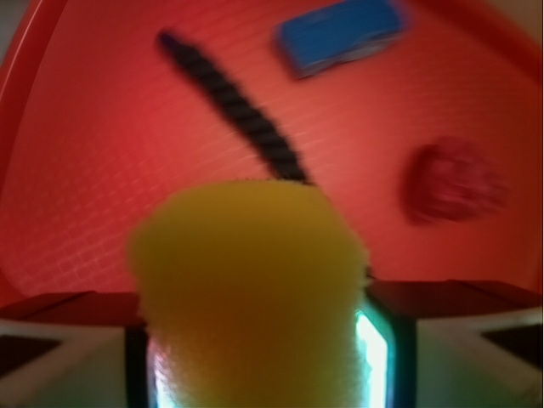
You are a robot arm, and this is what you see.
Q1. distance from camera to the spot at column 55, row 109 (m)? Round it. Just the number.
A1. 0.18

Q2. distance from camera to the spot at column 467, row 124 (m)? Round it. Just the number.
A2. 0.19

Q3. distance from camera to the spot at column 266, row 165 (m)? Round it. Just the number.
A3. 0.19

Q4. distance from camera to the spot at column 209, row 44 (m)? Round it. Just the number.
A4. 0.18

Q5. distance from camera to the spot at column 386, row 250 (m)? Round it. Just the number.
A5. 0.20

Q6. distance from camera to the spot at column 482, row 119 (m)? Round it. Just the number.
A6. 0.19

